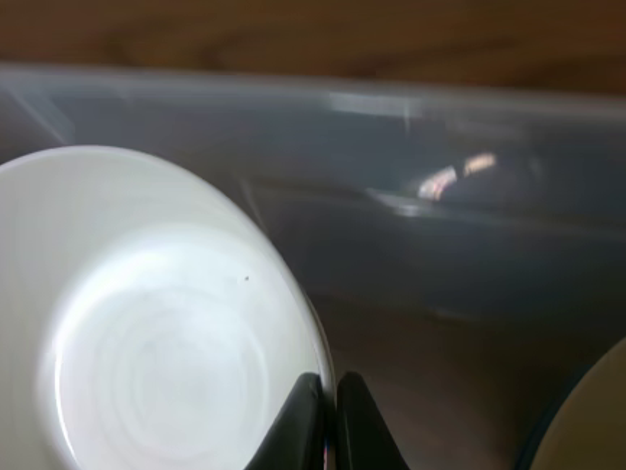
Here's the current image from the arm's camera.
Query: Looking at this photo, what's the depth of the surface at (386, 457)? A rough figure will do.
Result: Somewhere near 6 cm.
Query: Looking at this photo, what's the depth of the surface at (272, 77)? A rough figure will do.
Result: Somewhere near 29 cm.
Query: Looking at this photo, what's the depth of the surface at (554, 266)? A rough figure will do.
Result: Somewhere near 21 cm.
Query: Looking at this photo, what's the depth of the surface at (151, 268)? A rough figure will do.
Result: Somewhere near 14 cm.
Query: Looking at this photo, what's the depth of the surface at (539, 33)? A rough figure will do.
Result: Somewhere near 27 cm.
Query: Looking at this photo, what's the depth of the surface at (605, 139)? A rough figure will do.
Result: Somewhere near 23 cm.
